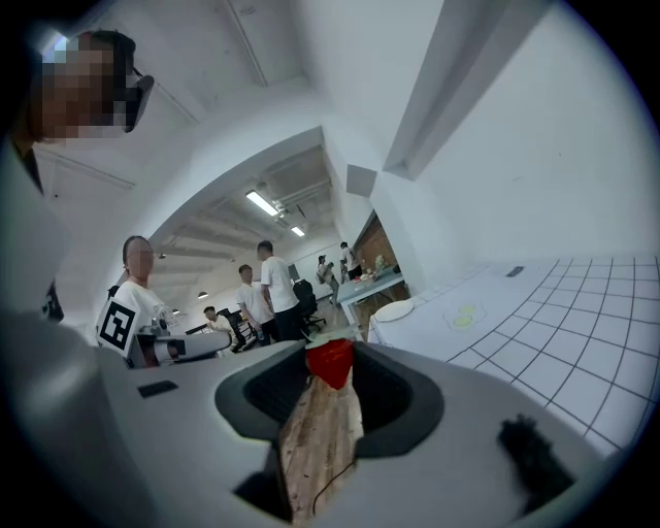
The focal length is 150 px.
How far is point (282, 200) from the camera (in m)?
3.10
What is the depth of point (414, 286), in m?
1.09
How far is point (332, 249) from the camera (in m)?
5.31
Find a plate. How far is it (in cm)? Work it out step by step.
Pixel: (395, 310)
Opposite edges: (374, 316), (413, 305)
Size in pixels = √((413 - 374)² + (316 - 305)²) = 41 px
Actual size ≈ 15.6 cm
Depth = focal length × actual size / size in pixels = 150 × 15.6 / 41 = 57.1 cm
